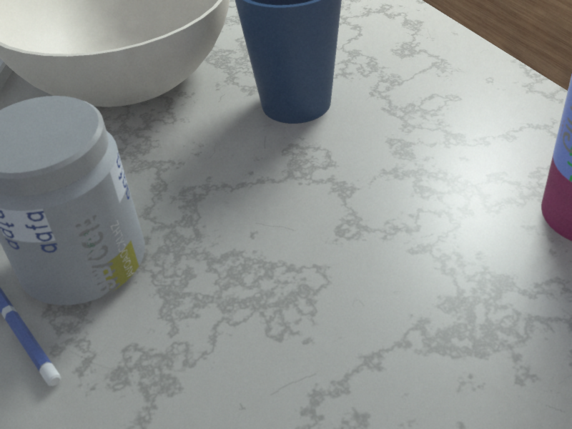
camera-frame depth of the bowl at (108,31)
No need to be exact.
61 cm
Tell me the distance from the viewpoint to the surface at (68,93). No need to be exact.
50 cm
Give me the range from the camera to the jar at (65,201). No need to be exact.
35 cm
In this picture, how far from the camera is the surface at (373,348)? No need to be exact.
37 cm
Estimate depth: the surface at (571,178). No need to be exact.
39 cm
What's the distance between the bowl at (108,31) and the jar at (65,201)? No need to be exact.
31 cm
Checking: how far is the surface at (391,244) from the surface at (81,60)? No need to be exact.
23 cm
